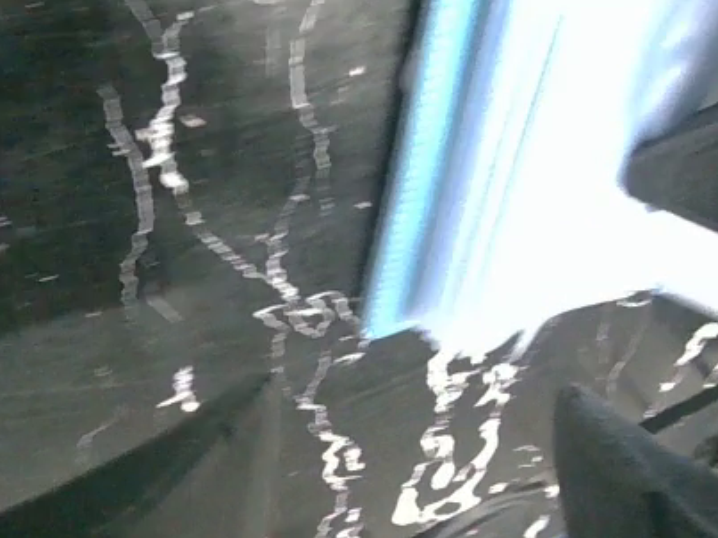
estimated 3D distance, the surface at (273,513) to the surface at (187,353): 0.086m.
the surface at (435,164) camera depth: 0.170m.
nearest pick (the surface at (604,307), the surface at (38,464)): The surface at (38,464).
